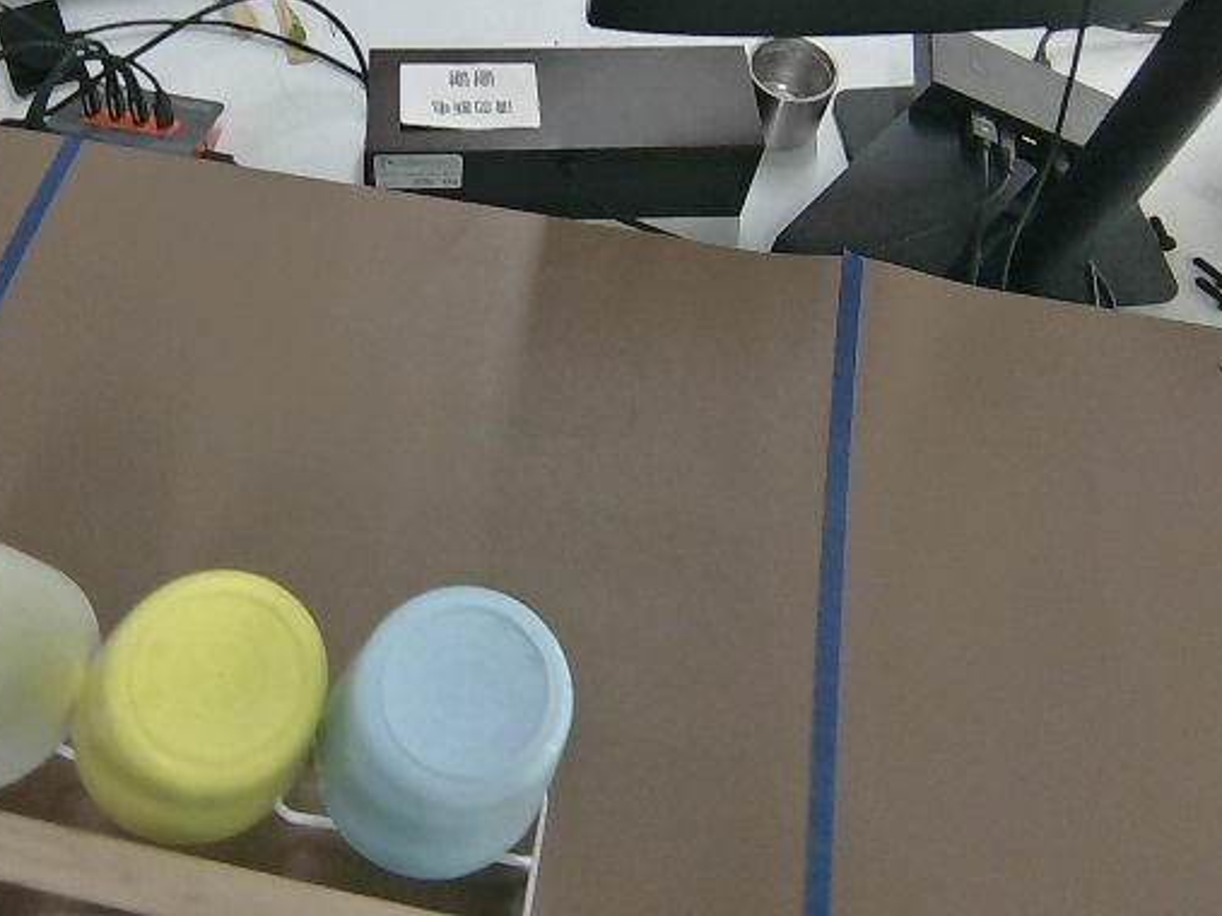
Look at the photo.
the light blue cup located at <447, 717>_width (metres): 0.06
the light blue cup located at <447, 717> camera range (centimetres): 28
